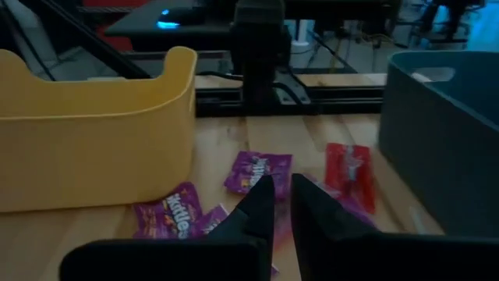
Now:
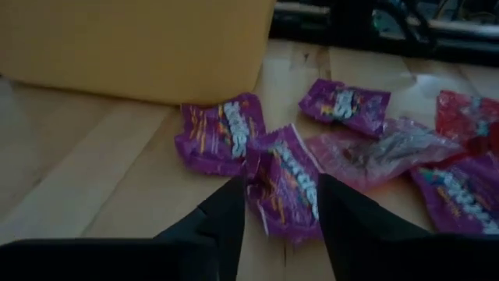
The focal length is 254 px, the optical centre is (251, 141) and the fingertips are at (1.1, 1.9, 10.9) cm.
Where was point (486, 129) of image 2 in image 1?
[354, 174]
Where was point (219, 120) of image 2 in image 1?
[165, 213]
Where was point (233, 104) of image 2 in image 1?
[174, 197]
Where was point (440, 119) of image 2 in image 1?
[328, 170]
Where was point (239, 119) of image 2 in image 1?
[181, 209]
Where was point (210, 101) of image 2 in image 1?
[156, 195]
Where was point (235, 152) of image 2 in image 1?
[181, 237]
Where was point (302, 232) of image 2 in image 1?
out of view
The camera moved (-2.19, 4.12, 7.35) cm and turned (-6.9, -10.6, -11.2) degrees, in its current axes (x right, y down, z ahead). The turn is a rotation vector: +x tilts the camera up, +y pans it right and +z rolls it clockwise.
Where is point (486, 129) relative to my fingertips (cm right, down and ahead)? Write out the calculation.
In image 1: (354, 174)
Lens distortion: small
Corrected for the turn = (354, 174) rotated by (6.9, 10.6, 11.2) degrees = (405, 171)
Disparity in x = 405 - 486 = -81 px
Pixels from centre = 405 - 251 = 154 px
Depth = (focal length * move right - pixels from centre * move ahead) / disparity = (254 * (-2.19) - 154 * 7.35) / (-81) = (-556.26 - 1131.9) / (-81) = -1688.16 / (-81) = 20.8 cm
Right of the camera ≈ 19.5 cm
Down from the camera ≈ -1.0 cm
From the fingertips = (right, down, depth) - fingertips = (19.5, -1.0, 20.8) - (1.1, 1.9, 10.9) = (18.4, -2.9, 9.9) cm
Between the fingers? no
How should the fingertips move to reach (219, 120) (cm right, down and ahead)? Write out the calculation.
In image 1: (165, 213)
Lens distortion: small
Corrected for the turn = (165, 213) rotated by (6.9, 10.6, 11.2) degrees = (207, 166)
Disparity in y = 166 - 120 = 46 px
Pixels from centre = 166 - 141 = 25 px
Depth = (focal length * move down - pixels from centre * move ahead) / disparity = (254 * 4.12 - 25 * 7.35) / 46 = (1046.48 - 183.75) / 46 = 862.73 / 46 = 18.8 cm
Right of the camera = (x - centre x) * depth / focal length = (219 - 251) * 18.8 / 254 = -2.4 cm
Down from the camera = (y - centre y) * depth / focal length = (120 - 141) * 18.8 / 254 = -1.6 cm
From the fingertips = (right, down, depth) - fingertips = (-2.4, -1.6, 18.8) - (1.1, 1.9, 10.9) = (-3.5, -3.5, 7.9) cm
Between the fingers? no
